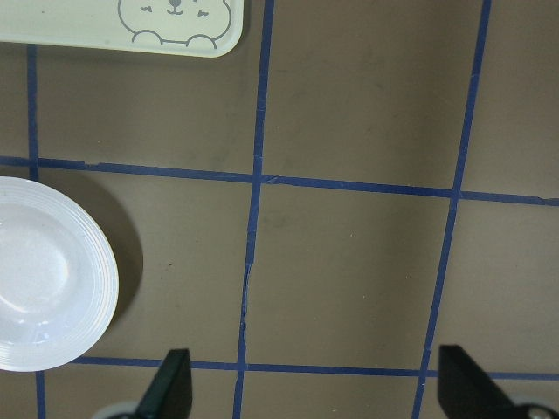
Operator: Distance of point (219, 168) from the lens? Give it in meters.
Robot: Close to 0.462 meters.
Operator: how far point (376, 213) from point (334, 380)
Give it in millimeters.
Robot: approx 227 millimeters
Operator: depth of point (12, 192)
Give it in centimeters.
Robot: Roughly 42.1 centimeters from the viewpoint.
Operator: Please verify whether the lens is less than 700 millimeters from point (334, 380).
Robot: yes
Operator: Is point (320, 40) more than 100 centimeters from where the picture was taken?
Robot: no
